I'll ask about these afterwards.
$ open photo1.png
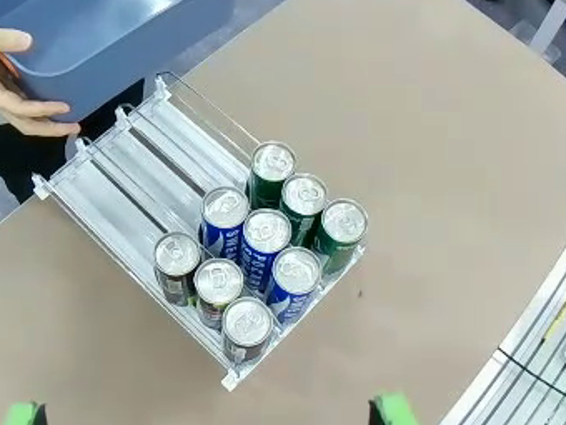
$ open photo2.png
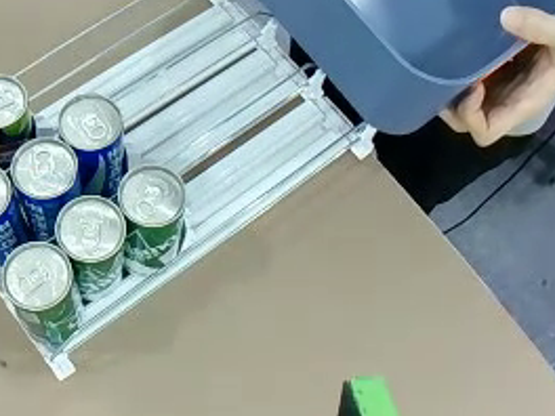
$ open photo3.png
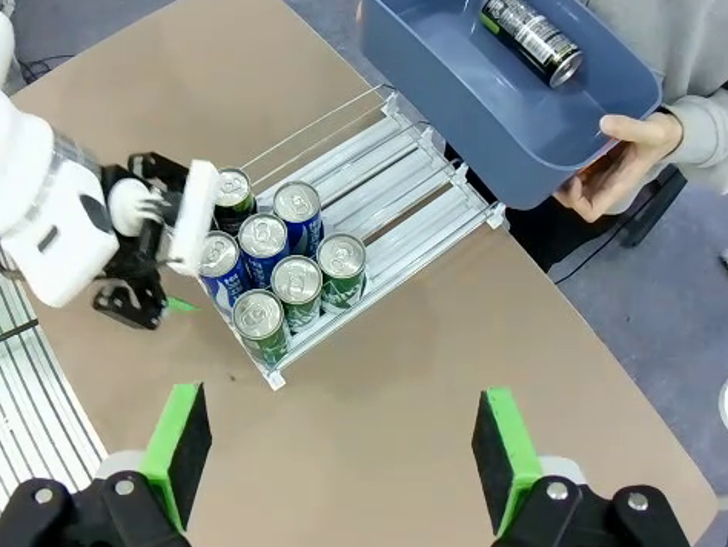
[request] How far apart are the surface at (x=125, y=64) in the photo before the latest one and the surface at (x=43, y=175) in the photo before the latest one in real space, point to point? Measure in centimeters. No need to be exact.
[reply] 24
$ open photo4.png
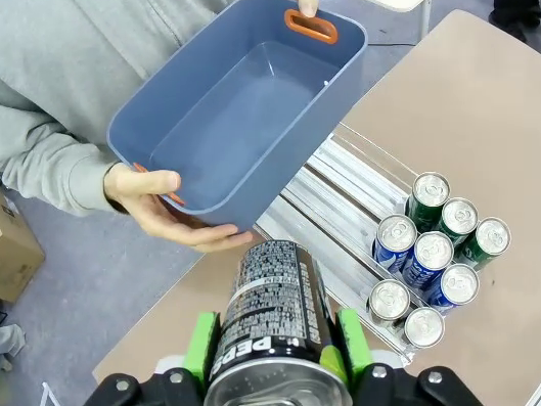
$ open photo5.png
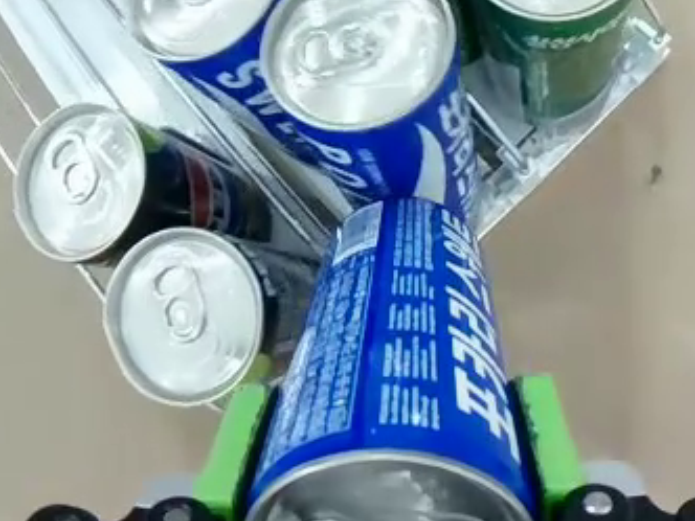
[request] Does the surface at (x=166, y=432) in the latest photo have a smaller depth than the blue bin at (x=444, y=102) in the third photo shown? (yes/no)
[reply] yes
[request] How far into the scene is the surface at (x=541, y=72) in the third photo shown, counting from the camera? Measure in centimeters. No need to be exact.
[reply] 54
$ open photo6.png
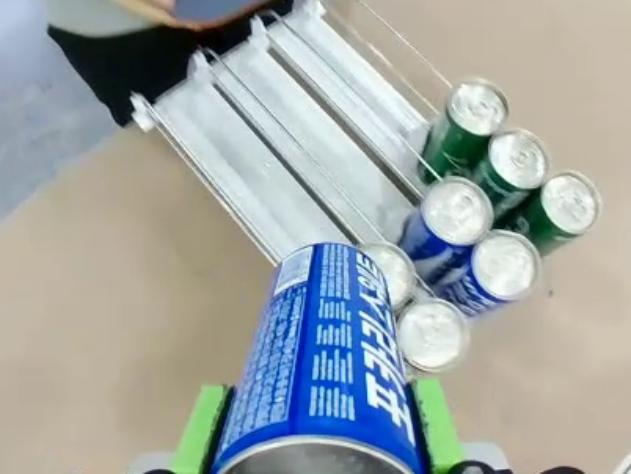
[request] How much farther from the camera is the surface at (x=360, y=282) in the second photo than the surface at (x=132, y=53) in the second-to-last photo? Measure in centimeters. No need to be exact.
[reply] 35
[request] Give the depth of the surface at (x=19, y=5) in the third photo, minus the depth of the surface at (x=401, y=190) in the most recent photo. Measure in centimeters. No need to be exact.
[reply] 142
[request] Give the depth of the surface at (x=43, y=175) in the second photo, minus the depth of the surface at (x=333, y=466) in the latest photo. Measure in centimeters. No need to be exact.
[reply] 44
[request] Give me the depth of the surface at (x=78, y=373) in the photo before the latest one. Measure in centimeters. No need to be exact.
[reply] 37
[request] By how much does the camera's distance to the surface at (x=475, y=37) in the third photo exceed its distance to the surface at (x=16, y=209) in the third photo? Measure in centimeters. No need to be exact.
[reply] 29
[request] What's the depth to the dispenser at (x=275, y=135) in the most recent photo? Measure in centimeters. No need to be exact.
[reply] 56
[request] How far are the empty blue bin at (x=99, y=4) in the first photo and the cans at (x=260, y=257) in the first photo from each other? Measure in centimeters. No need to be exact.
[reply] 35
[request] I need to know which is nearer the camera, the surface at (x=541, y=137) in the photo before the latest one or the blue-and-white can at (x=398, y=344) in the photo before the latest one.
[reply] blue-and-white can at (x=398, y=344) in the photo before the latest one
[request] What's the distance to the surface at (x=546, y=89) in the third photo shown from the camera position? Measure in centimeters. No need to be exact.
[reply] 56
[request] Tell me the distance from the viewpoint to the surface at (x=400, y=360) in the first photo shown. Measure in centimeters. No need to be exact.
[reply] 74
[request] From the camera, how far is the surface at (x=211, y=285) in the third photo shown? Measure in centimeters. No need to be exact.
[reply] 58
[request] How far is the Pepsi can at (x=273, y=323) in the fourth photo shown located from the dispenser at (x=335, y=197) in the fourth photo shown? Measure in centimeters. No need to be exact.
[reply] 53
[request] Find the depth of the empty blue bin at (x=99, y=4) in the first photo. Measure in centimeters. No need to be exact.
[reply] 65
